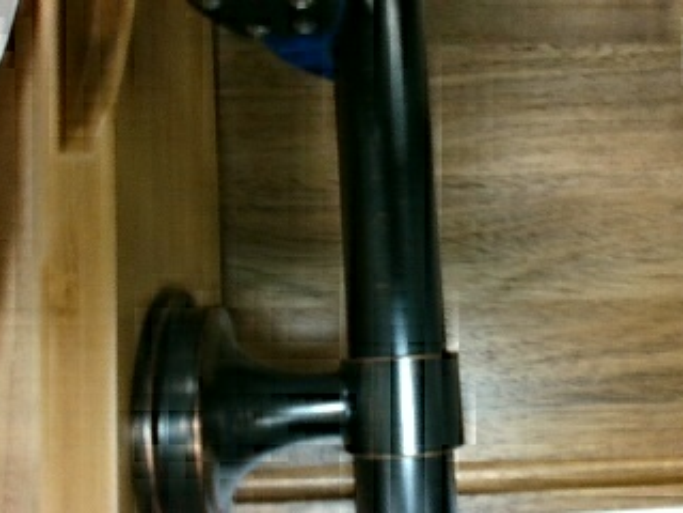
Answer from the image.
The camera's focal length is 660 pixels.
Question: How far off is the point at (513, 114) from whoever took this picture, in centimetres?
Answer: Approximately 21.6 cm.

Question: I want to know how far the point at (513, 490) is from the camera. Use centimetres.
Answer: I'd estimate 20.4 cm.

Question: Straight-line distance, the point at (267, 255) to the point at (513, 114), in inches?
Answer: They're about 3.7 in apart.

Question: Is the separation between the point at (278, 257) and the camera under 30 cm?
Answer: yes

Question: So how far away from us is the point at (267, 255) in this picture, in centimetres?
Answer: Somewhere near 21.2 cm.

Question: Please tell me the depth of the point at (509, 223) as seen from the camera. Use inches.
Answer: Close to 8.4 in.

